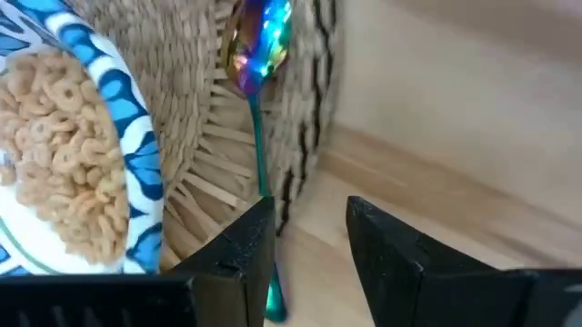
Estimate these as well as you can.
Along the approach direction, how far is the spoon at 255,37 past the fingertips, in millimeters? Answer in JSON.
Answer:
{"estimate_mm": 45}
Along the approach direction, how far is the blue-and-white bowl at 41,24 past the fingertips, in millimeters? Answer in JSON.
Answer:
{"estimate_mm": 35}
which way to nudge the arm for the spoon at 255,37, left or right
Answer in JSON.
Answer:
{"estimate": "left"}
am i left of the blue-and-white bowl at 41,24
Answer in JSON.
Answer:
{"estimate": false}
